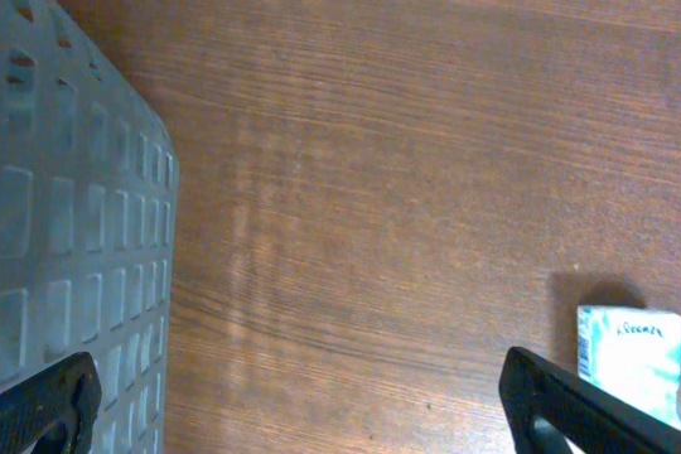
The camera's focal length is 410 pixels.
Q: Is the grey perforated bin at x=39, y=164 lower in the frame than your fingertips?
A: no
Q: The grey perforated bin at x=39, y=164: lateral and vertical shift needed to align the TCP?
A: left 8.4 cm, then up 3.3 cm
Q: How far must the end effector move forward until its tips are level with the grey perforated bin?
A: 5.6 cm
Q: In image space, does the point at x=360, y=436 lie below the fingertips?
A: yes
